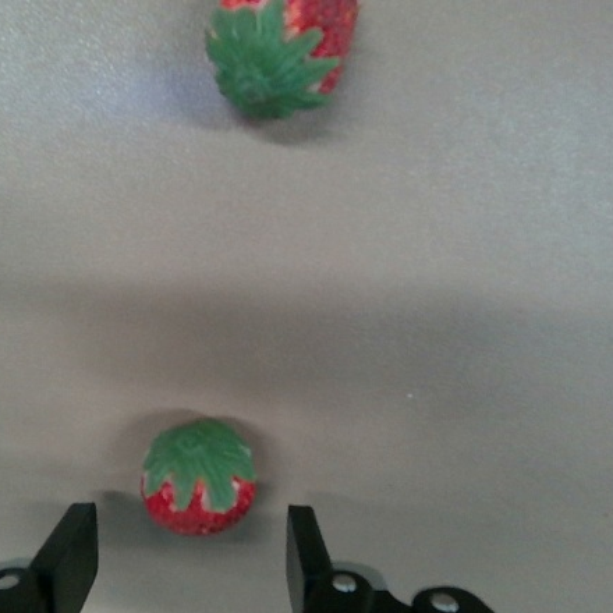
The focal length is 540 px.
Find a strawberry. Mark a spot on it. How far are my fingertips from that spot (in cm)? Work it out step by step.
Where the fingertips would meet: at (195, 532), depth ≈ 16.4 cm
Strawberry: at (277, 52), depth ≈ 11.0 cm
Ahead = object depth - fingertip depth = 11.0 - 16.4 = -5.4 cm
Right of the fingertips ≈ 2.0 cm
Down from the fingertips ≈ -11.8 cm
Straight-line distance = √(ahead² + right² + down²) = √((-5.4)² + 2.0² + (-11.8)²) = 13.1 cm
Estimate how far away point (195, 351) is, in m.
0.154
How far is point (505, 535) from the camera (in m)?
0.173
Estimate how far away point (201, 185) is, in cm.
14.2
